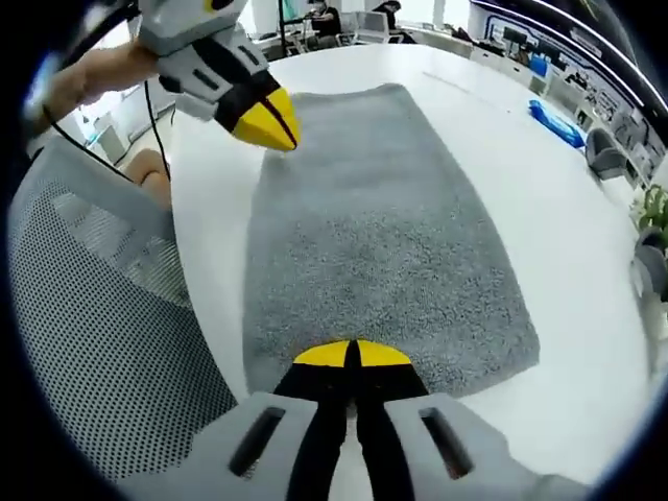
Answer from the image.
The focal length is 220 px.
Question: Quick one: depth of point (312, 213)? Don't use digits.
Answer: Eighteen centimetres.

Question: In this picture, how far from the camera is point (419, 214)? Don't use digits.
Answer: Seventeen centimetres.

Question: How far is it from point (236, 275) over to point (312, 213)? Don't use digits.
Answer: Eight centimetres.

